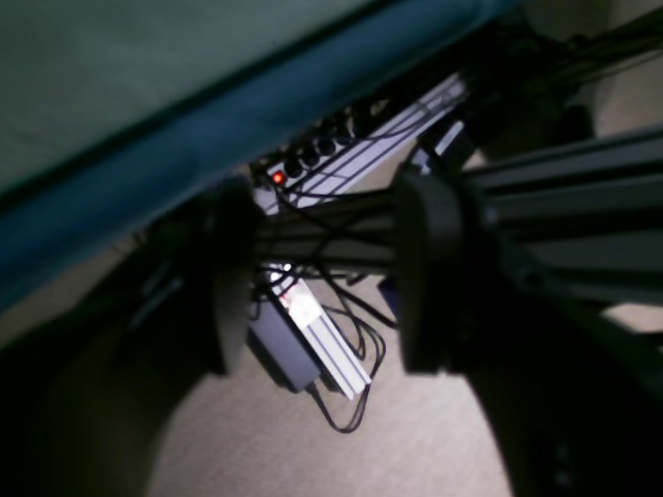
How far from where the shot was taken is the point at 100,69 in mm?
146

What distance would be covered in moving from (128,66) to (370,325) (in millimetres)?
900

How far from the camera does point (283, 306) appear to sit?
0.903 m

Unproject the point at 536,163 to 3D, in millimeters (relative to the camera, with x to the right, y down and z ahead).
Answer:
(113, -47, 257)

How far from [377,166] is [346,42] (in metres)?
0.846

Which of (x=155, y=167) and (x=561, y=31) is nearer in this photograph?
(x=155, y=167)

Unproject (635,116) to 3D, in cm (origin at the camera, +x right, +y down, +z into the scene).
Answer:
(89.3, -38.8, 135.1)

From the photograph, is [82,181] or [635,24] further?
[635,24]

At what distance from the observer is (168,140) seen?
156 mm

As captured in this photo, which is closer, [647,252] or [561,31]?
[647,252]

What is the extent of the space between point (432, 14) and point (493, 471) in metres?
1.188

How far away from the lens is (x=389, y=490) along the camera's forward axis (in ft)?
3.357

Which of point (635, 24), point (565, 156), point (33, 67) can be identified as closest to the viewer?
point (33, 67)

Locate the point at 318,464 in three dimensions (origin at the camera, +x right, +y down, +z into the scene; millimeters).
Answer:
(-26, 446, 961)

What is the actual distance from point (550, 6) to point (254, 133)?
1319mm

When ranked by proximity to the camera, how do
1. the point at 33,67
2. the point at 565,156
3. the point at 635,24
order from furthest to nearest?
the point at 635,24, the point at 565,156, the point at 33,67

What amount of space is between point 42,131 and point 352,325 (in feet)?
2.902

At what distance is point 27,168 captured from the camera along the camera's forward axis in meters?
0.139

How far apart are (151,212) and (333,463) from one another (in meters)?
0.932

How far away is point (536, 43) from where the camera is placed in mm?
1121

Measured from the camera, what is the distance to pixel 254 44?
16.3 centimetres

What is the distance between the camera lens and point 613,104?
131.5 cm

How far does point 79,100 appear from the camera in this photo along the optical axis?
14.4 cm
